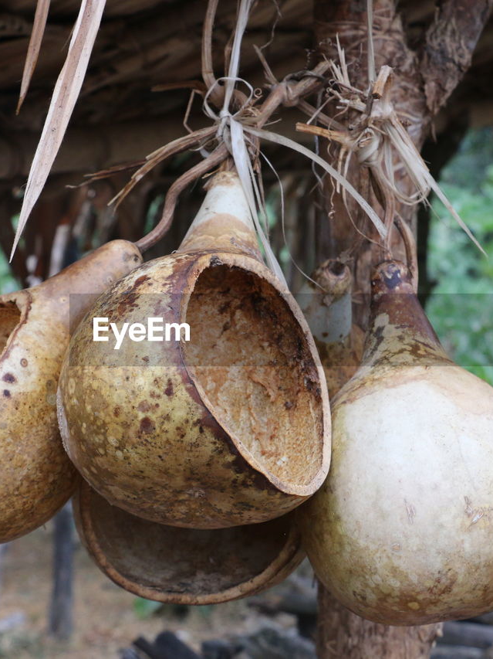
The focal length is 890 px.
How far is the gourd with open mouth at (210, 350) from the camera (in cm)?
79.9
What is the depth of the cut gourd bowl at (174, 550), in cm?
100.9
